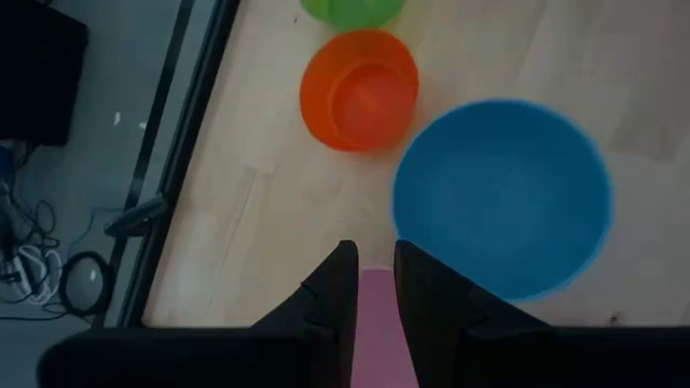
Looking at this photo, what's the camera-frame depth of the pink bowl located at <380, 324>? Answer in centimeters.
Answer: ~32.8 cm
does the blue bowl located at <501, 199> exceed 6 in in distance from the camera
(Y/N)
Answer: Y
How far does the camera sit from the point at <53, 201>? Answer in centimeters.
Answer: ~168.8 cm
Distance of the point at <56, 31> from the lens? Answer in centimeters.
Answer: ~154.8 cm
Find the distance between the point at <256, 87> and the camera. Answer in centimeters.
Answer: ~42.1 cm
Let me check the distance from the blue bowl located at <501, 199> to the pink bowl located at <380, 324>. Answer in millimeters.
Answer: ~159 mm
